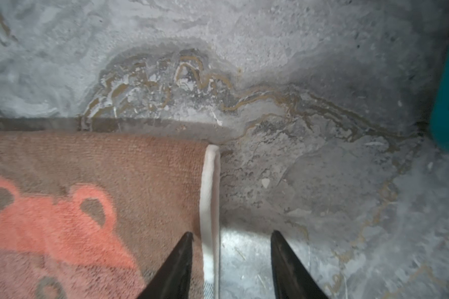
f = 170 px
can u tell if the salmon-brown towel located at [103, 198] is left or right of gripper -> left
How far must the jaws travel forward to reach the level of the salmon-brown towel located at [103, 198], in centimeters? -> 2.7
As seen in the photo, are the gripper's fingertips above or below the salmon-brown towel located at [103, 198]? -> below
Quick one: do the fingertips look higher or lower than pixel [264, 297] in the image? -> higher
